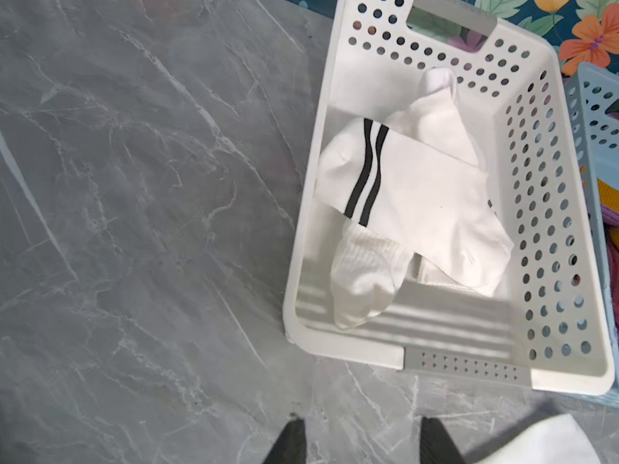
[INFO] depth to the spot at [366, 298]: 233 millimeters
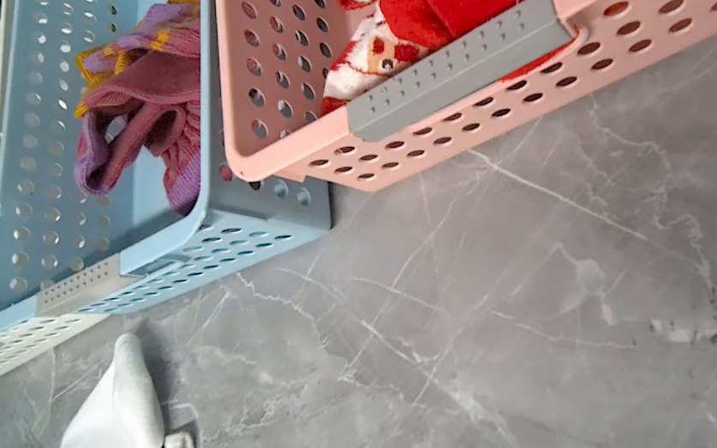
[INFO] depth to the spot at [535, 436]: 226 millimeters
